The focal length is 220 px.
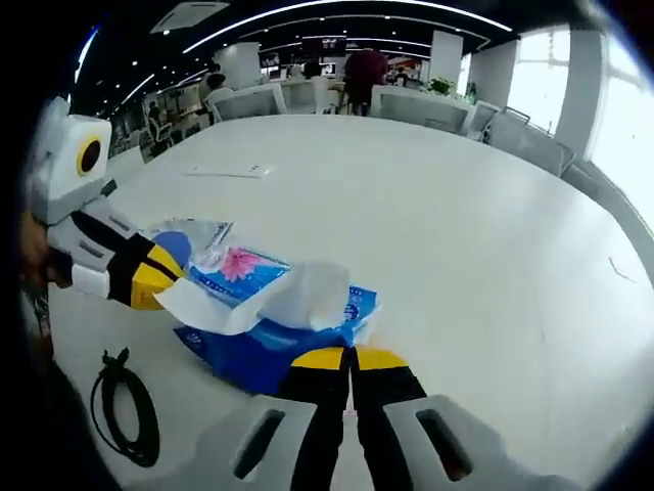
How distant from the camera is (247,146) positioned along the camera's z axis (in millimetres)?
523

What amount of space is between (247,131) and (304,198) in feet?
1.949

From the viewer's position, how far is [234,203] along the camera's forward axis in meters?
0.317

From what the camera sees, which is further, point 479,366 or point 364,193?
point 364,193

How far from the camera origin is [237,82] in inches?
134.00

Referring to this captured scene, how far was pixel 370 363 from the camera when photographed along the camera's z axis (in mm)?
94

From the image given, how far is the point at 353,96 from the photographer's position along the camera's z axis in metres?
2.021

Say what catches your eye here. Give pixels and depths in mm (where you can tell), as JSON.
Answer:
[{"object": "white tissue", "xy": [276, 299], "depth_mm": 121}, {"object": "flat sheet", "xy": [230, 172], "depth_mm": 401}, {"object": "clear plastic bag", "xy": [192, 241]}, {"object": "white table", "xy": [439, 225], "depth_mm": 284}, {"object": "blue tissue pack", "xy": [268, 346], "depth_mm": 122}, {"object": "standing person", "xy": [363, 77], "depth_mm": 1800}]

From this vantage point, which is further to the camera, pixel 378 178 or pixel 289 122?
pixel 289 122

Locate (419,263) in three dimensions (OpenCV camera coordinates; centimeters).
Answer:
(8.5, 1.5, 23.5)

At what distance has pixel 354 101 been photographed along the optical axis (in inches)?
81.57

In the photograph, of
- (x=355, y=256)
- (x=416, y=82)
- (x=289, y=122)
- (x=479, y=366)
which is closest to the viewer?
(x=479, y=366)

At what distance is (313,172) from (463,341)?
35.9cm

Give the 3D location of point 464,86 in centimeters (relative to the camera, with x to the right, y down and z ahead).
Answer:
(263.5, -359.7, 318.1)

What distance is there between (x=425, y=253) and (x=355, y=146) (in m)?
0.363

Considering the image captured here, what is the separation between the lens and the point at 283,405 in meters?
0.060

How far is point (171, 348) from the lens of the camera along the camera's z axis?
14.9 centimetres

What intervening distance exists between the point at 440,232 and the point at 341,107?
282.8 centimetres
